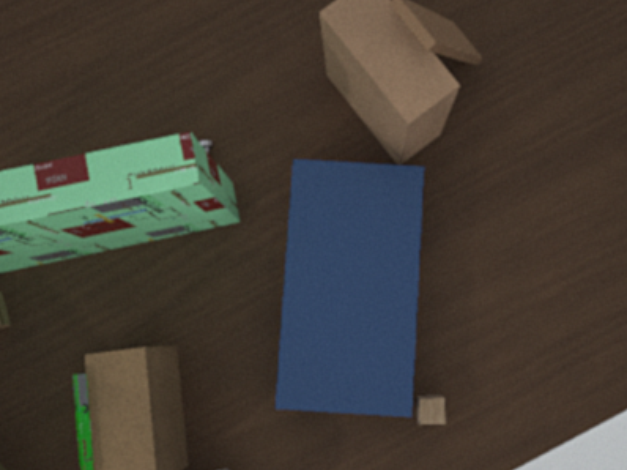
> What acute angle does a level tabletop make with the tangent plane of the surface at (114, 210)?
90 deg.
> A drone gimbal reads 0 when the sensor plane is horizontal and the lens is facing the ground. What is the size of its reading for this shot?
11 deg.
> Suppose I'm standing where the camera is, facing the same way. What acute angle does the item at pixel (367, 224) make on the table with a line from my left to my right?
86 deg.
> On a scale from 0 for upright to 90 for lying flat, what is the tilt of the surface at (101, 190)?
90 deg.
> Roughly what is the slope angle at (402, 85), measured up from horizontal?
0 deg.
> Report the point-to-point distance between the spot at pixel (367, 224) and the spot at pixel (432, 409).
17.7 cm.
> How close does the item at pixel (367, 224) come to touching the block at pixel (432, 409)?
0.7 cm.
